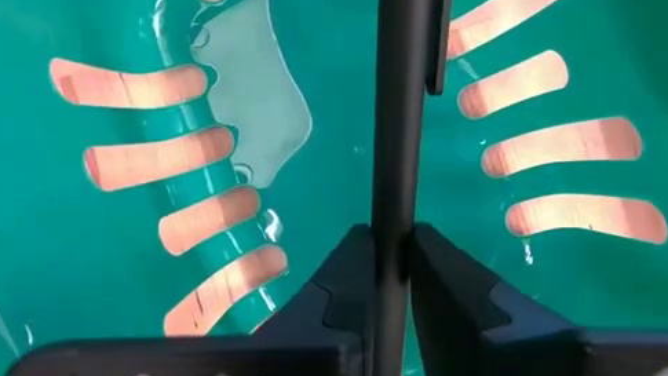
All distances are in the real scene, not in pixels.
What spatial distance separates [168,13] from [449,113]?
116 millimetres

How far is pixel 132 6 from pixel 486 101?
0.443 feet

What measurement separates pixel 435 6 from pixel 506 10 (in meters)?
0.09

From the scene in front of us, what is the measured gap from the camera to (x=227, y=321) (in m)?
0.19

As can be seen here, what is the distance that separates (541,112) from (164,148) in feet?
0.46

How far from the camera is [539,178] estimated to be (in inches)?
6.83

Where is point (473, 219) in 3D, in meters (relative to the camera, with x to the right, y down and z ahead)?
(0.058, 0.013, 0.183)

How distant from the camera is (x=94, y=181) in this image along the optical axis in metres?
0.12

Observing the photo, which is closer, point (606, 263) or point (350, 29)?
point (606, 263)

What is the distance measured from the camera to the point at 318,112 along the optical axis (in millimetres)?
182

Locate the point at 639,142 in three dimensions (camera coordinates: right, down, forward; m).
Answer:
(0.088, -0.013, 0.123)

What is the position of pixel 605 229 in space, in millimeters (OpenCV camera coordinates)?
(94, 14, 151)

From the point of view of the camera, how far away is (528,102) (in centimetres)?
16.5

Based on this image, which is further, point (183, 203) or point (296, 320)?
point (183, 203)

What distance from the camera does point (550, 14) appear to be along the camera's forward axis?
5.40 inches

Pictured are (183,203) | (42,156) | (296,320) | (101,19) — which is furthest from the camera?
(183,203)

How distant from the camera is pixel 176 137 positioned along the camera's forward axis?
0.17 m

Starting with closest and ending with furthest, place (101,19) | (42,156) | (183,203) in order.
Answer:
(42,156) < (101,19) < (183,203)

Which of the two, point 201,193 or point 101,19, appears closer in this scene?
point 101,19

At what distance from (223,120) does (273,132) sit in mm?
21

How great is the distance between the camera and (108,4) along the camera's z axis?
140 millimetres

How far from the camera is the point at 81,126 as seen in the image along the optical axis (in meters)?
0.12
